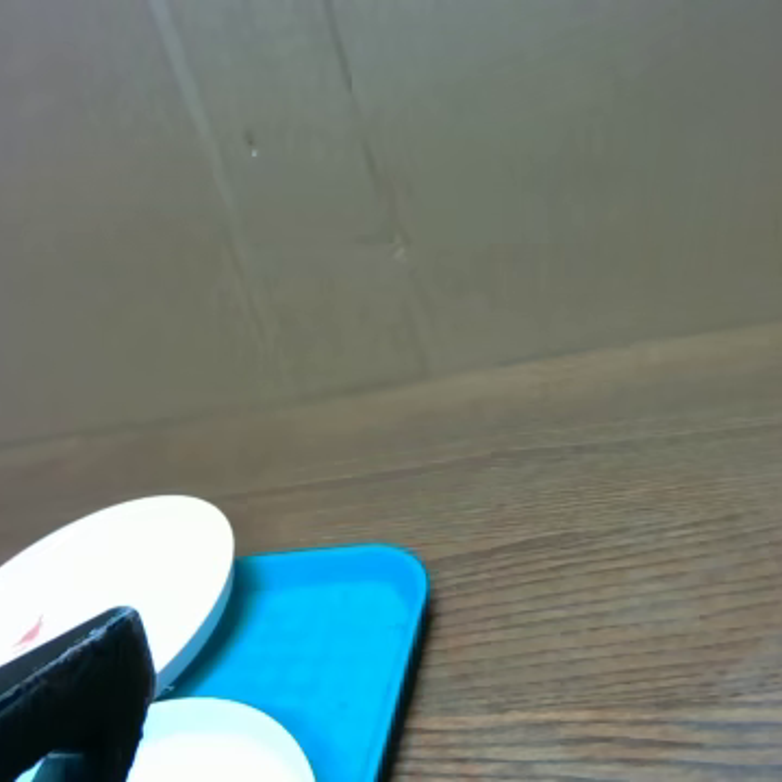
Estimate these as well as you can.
Input: how do i move the hand so it points straight at the tray at x=309, y=654, left/right and up/down
(in inches)
Output: left 3.6 inches, then down 8.0 inches
Input: The tray at x=309, y=654 — how far ahead of the fingertips along the approach axis, in inches?
Output: around 7.8 inches
